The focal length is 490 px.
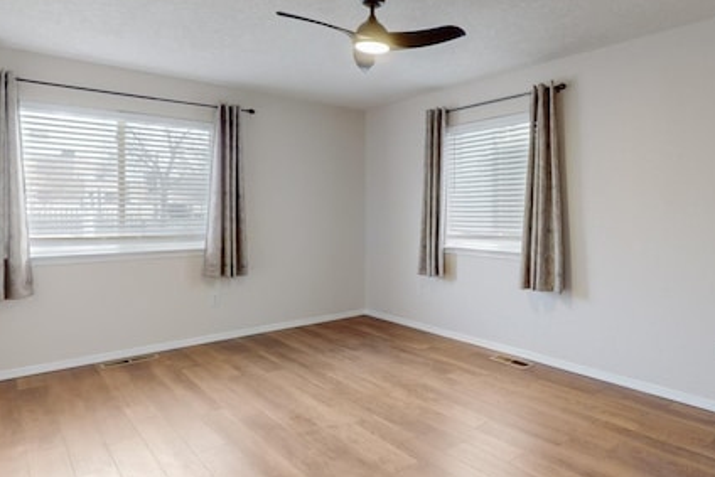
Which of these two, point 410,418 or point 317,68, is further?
point 317,68

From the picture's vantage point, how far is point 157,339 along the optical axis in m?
4.70

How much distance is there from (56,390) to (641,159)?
4.56 meters

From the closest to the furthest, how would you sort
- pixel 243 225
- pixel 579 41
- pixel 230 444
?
1. pixel 230 444
2. pixel 579 41
3. pixel 243 225

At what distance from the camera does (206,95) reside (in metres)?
4.84

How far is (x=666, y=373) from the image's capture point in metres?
3.35

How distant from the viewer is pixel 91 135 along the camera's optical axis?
14.1 feet

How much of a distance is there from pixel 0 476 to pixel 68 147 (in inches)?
102

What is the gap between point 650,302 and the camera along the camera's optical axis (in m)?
3.42

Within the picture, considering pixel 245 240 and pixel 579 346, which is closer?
pixel 579 346

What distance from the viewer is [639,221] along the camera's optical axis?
3461 millimetres

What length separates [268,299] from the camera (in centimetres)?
539

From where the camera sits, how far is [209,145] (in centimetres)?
490

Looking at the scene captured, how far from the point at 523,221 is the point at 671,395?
1630 millimetres

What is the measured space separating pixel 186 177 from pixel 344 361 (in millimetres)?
2317

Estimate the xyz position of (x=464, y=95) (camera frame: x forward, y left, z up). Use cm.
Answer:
(473, -107, 143)

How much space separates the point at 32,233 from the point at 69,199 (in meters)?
0.37

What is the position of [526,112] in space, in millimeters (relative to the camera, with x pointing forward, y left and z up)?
(4168, -1500, 1119)

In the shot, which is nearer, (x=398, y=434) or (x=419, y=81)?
(x=398, y=434)

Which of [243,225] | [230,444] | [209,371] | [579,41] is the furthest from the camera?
[243,225]

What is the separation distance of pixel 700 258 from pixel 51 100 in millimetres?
5021

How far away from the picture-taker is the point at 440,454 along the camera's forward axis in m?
2.68

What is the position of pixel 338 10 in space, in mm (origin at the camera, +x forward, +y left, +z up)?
(3004, 115, 1430)
